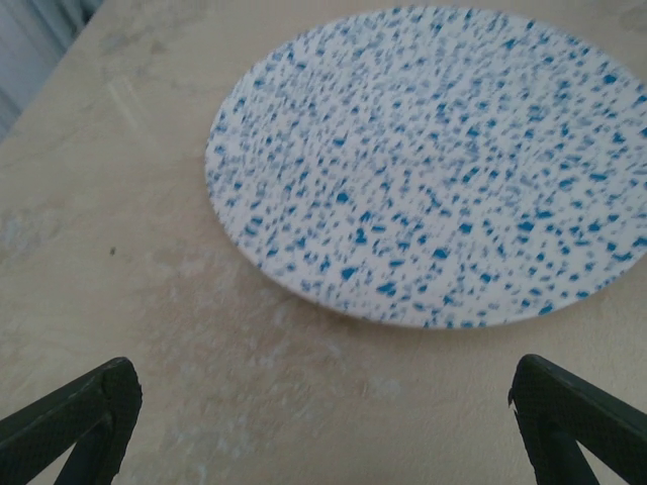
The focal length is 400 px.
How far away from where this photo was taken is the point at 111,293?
0.668ft

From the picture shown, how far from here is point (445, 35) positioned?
0.28 metres

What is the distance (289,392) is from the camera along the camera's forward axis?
6.50 inches

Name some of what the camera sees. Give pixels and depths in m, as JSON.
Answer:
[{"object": "plate", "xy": [435, 162], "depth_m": 0.219}]

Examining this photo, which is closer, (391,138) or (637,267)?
(637,267)

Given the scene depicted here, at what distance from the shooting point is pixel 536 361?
0.08m

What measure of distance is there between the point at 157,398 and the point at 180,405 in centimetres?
1.2

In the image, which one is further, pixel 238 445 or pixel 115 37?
pixel 115 37

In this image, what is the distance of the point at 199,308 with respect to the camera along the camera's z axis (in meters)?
0.19

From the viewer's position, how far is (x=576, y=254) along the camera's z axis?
17.4cm

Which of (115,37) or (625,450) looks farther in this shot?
(115,37)

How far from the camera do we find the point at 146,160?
257mm

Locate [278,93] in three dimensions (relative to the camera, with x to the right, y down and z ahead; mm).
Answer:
(-28, -100, 269)

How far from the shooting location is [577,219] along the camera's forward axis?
7.34 inches

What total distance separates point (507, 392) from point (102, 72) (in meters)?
0.37

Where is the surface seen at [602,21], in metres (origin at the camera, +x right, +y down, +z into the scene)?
(0.204, -0.157, 0.281)

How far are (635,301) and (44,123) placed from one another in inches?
15.14

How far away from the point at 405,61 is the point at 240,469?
10.34 inches
